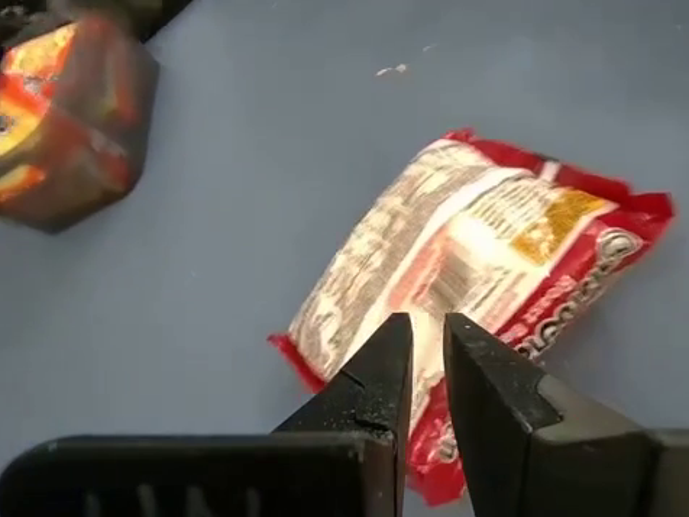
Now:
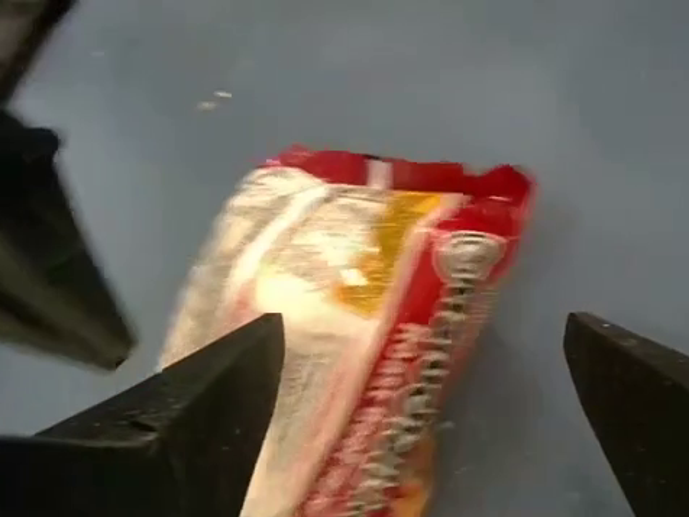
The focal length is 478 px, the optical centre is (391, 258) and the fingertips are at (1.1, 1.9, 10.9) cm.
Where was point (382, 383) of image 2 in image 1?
[535, 311]
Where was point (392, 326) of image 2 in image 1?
[554, 276]
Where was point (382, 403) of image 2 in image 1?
[529, 325]
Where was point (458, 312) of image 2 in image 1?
[596, 281]
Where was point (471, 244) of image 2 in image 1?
[621, 238]
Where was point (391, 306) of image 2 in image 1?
[556, 263]
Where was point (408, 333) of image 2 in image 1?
[566, 282]
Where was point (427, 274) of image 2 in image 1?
[587, 250]
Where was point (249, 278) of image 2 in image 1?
[451, 216]
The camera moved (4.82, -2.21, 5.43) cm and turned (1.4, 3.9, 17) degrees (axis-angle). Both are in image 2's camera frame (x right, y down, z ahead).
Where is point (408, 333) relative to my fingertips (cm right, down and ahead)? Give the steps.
In image 1: (566, 282)
Lens distortion: small
Without the rotation = (566, 282) rotated by (-1.4, -3.9, -17) degrees = (532, 247)
Disparity in x = 532 − 408 = 124 px
Pixels from centre = 532 − 391 = 141 px
Depth = (focal length × move right − pixels from centre × move ahead) / disparity = (478 × 4.82 − 141 × 5.43) / 124 = (2303.96 − 765.63) / 124 = 1538.33 / 124 = 12.4 cm
Right of the camera = (x − centre x) × depth / focal length = (408 − 391) × 12.4 / 478 = 0.4 cm
Down from the camera = (y − centre y) × depth / focal length = (333 − 258) × 12.4 / 478 = 1.9 cm
From the fingertips = (right, down, depth) − fingertips = (0.4, 1.9, 12.4) − (1.1, 1.9, 10.9) = (-0.7, 0.0, 1.5) cm
Between the fingers? maybe
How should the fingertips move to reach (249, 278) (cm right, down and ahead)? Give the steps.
In image 1: (451, 216)
Lens distortion: small
Without the rotation = (451, 216) rotated by (-1.4, -3.9, -17) degrees = (406, 217)
Disparity in x = 406 − 249 = 157 px
Pixels from centre = 406 − 391 = 15 px
Depth = (focal length × move right − pixels from centre × move ahead) / disparity = (478 × 4.82 − 15 × 5.43) / 157 = (2303.96 − 81.45) / 157 = 2222.51 / 157 = 14.2 cm
Right of the camera = (x − centre x) × depth / focal length = (249 − 391) × 14.2 / 478 = -4.2 cm
Down from the camera = (y − centre y) × depth / focal length = (278 − 258) × 14.2 / 478 = 0.6 cm
From the fingertips = (right, down, depth) − fingertips = (-4.2, 0.6, 14.2) − (1.1, 1.9, 10.9) = (-5.3, -1.3, 3.3) cm
Between the fingers? no
